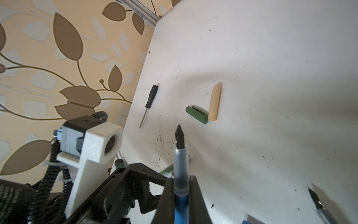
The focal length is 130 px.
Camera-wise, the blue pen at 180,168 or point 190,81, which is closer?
It's the blue pen at 180,168.
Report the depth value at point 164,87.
About 390 millimetres.
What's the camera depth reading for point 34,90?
That's 475 millimetres.
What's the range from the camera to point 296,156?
Somewhere near 132 millimetres.
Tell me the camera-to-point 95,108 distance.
Somewhere near 589 millimetres.
